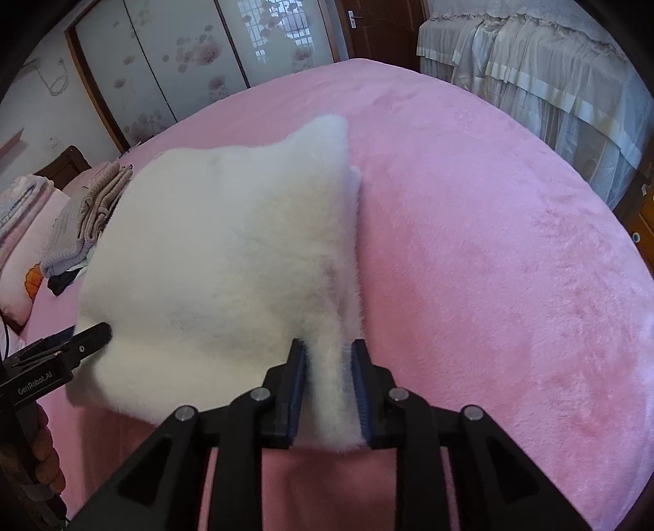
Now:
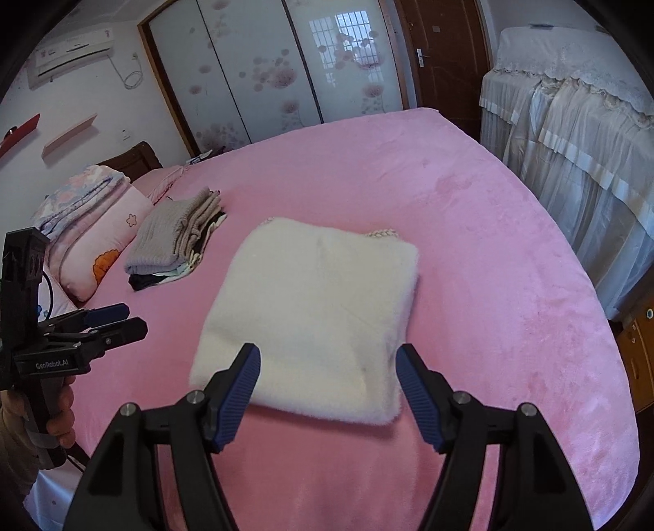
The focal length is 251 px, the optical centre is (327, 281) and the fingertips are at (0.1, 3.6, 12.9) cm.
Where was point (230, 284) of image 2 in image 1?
[104, 242]
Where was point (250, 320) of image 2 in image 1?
[123, 287]
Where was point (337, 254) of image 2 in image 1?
[236, 168]
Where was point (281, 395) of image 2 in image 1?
[148, 399]
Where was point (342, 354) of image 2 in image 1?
[245, 314]
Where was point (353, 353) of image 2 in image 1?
[264, 309]
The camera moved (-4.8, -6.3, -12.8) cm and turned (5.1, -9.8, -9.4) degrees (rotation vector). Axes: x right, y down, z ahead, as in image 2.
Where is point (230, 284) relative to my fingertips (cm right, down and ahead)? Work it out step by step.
Same point in image 1: (104, 242)
Lens distortion: too large to triangulate
Depth by eye ≈ 35.4 cm
Right of the camera ≈ -14.4 cm
Down from the camera ≈ 0.5 cm
From the fingertips = (right, down, depth) − fingertips = (-14.4, 0.5, 35.4) − (0.1, 3.6, 12.9) = (-14.5, -3.1, 22.5) cm
Would the fingertips close on that exact spot? no
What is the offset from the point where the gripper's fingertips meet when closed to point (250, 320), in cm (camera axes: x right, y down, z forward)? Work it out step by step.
Same point in image 1: (123, 287)
Lens distortion: too large to triangulate
Depth by eye ≈ 30.7 cm
Right of the camera ≈ -9.8 cm
Down from the camera ≈ 4.9 cm
From the fingertips = (right, down, depth) − fingertips = (-9.8, 4.9, 30.7) − (0.1, 3.6, 12.9) = (-9.9, 1.3, 17.8) cm
Would the fingertips close on that exact spot? no
